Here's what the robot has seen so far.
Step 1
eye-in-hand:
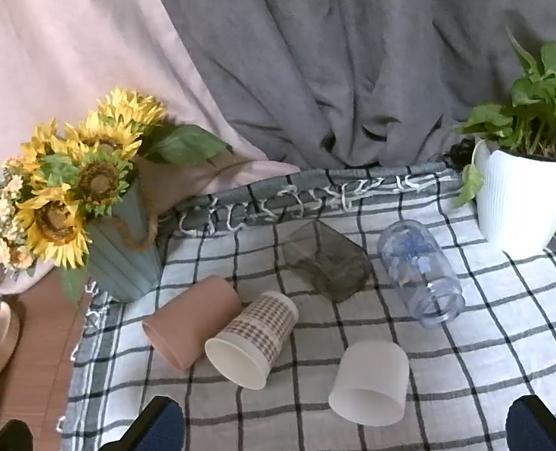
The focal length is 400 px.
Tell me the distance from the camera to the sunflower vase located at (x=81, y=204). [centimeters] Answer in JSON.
{"estimate_cm": 37.6}
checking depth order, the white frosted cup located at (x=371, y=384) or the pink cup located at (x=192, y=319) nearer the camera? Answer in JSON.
{"estimate": "white frosted cup"}
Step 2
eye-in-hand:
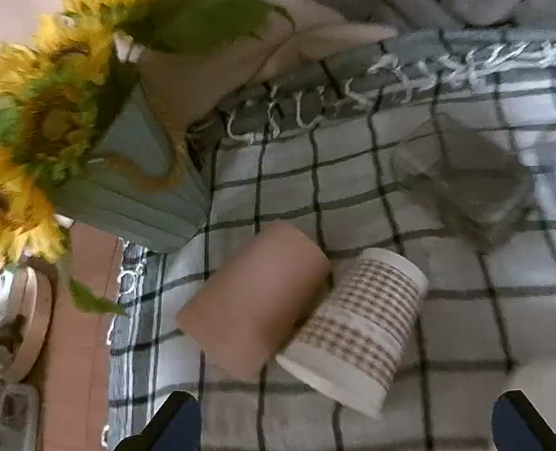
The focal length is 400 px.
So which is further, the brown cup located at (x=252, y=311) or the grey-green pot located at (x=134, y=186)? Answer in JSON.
{"estimate": "grey-green pot"}
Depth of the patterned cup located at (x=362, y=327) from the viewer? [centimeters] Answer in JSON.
{"estimate_cm": 21.4}
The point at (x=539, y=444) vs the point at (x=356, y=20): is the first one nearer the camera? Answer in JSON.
{"estimate": true}
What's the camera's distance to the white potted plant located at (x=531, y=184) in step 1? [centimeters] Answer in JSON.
{"estimate_cm": 37.5}
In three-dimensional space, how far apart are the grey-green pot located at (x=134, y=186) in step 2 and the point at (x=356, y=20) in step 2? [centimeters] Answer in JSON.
{"estimate_cm": 29.5}
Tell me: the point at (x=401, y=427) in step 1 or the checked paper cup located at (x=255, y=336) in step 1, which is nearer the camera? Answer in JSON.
{"estimate": "point at (x=401, y=427) in step 1"}
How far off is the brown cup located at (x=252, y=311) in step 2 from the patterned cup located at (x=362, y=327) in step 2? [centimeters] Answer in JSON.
{"estimate_cm": 8.0}
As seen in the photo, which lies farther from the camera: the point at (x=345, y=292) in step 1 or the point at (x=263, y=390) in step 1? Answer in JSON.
{"estimate": "point at (x=345, y=292) in step 1"}
